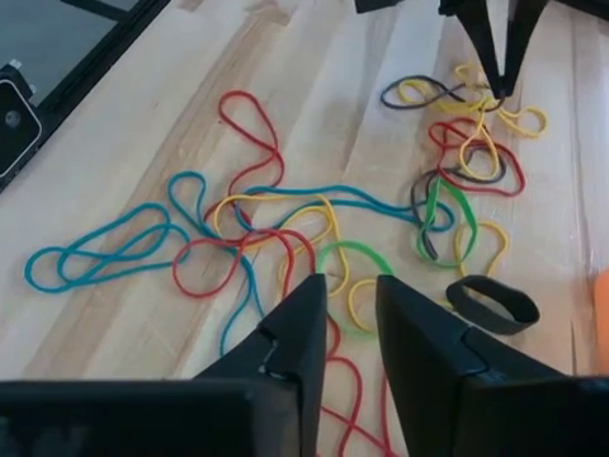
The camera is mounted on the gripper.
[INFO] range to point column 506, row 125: 0.345 meters
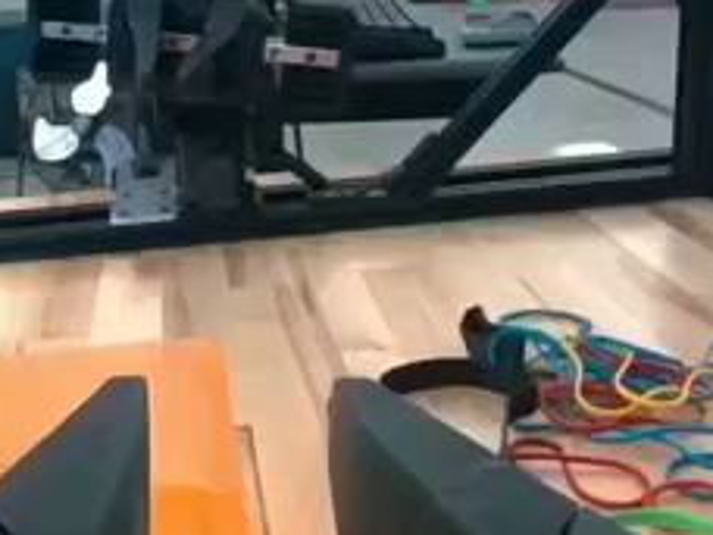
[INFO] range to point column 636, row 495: 0.356 meters
